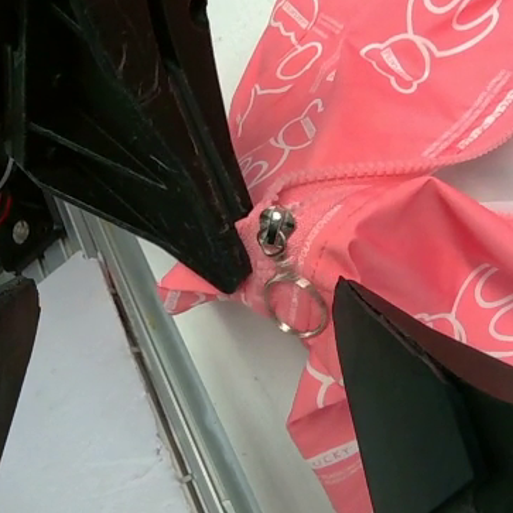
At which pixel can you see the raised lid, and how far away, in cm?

I don't see any raised lid in this image.

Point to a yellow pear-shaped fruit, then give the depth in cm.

I can't find the yellow pear-shaped fruit in this picture.

Give the pixel coordinates of the slider.

[276, 228]

